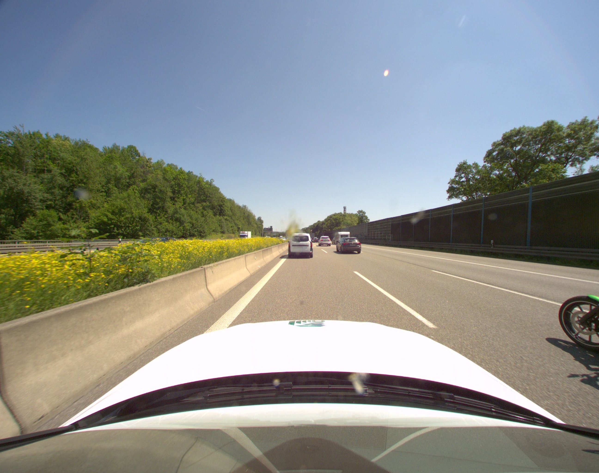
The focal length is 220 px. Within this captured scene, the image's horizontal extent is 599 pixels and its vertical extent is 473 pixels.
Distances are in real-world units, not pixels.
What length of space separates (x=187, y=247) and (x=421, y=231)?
29.9 meters

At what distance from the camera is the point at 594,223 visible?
1198 centimetres

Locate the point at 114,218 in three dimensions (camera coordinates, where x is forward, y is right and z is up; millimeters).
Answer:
(35683, -30042, 2575)

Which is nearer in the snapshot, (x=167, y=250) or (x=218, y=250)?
(x=167, y=250)

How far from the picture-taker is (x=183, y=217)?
54656 mm

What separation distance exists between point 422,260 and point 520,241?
8503 mm

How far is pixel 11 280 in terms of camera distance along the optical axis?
2305mm

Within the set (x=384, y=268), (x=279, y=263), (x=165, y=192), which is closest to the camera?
(x=384, y=268)

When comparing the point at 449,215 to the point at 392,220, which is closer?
the point at 449,215

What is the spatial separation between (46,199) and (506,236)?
65.7 metres

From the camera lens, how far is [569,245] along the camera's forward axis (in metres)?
13.1

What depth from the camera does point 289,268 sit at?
10.8 metres

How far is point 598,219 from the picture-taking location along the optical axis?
11785 mm

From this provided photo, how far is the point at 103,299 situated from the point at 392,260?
46.6 feet

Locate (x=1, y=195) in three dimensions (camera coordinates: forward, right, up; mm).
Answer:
(31796, -42936, 5616)

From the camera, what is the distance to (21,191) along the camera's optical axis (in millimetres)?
30021

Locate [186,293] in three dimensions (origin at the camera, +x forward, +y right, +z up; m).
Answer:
(4.40, -2.30, -1.14)

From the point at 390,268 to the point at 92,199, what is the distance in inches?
2069

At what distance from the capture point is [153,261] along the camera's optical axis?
12.9 feet

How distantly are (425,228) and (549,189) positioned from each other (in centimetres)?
1445

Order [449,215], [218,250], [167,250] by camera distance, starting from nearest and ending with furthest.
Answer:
[167,250] → [218,250] → [449,215]

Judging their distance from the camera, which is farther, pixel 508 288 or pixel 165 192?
pixel 165 192

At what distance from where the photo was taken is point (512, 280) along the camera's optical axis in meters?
7.64
